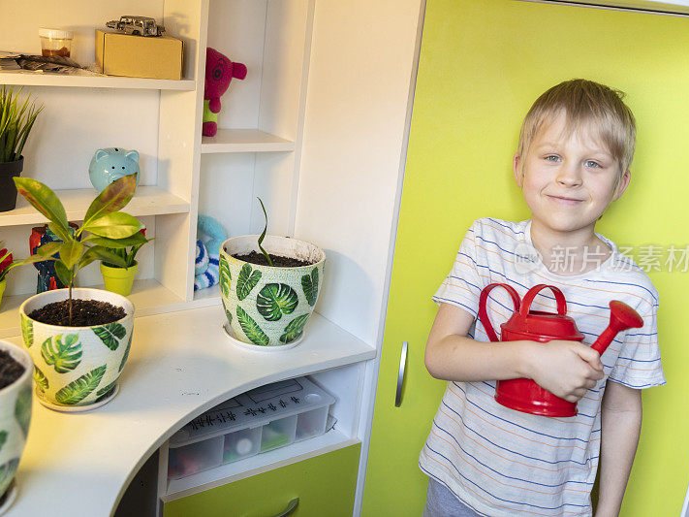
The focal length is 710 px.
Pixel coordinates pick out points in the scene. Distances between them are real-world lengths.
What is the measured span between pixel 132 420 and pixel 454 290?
0.57 m

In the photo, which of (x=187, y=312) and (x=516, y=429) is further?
(x=187, y=312)

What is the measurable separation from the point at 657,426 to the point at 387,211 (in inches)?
25.6

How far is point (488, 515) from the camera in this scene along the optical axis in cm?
119

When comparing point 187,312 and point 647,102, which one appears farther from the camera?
point 187,312

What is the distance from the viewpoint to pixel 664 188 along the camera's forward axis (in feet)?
3.70

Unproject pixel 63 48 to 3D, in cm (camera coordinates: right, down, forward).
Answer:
(-55, -41, 141)

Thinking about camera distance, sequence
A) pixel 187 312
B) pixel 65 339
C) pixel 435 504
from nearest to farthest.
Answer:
pixel 65 339 < pixel 435 504 < pixel 187 312

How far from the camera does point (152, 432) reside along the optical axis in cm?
114

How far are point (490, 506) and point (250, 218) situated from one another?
3.26 ft

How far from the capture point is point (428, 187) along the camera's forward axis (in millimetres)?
1410

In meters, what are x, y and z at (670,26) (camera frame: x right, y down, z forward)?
(0.49, -0.35, 1.08)

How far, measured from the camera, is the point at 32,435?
1085mm

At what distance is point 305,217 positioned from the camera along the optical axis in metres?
1.75

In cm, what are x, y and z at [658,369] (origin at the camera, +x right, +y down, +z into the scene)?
(48, 17, 110)

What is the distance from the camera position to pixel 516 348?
1023 mm

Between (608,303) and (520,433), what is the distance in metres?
0.25

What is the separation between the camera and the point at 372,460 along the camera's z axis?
165 centimetres

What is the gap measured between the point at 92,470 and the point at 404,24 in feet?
3.23

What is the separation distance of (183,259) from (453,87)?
72 centimetres

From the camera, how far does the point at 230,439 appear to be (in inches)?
60.0

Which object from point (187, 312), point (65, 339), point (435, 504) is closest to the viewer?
point (65, 339)
